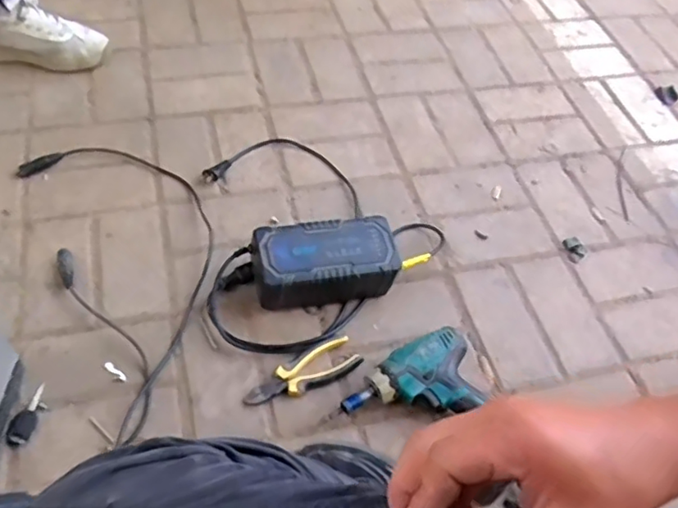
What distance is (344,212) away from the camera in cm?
92.6

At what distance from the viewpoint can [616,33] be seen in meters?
1.27

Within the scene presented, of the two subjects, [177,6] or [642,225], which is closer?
[642,225]

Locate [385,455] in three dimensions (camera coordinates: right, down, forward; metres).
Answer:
(0.055, 0.241, 0.697)

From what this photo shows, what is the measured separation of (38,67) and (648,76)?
1177 millimetres

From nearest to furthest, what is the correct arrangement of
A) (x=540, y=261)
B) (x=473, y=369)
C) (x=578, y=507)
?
(x=578, y=507)
(x=473, y=369)
(x=540, y=261)

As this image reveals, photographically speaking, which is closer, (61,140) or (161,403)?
(161,403)

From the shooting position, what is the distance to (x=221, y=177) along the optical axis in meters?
0.93

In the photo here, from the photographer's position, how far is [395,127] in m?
1.03

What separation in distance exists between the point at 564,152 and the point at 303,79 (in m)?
0.49

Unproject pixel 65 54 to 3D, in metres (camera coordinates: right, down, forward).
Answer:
(-0.477, -0.349, 1.013)

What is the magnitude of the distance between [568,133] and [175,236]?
718mm

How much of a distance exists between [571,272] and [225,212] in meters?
0.54

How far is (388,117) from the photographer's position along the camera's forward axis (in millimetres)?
1046

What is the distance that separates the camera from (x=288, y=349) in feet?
2.51

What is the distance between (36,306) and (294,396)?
36.9cm

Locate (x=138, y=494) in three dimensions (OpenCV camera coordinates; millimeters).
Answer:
(-97, 117, 280)

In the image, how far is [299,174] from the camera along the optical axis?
0.96m

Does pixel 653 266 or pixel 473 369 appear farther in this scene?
pixel 653 266

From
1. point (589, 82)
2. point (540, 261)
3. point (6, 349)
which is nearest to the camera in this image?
point (6, 349)

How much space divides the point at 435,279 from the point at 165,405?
0.42 meters

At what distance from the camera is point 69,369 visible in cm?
72.9

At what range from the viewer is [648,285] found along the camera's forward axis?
35.74 inches
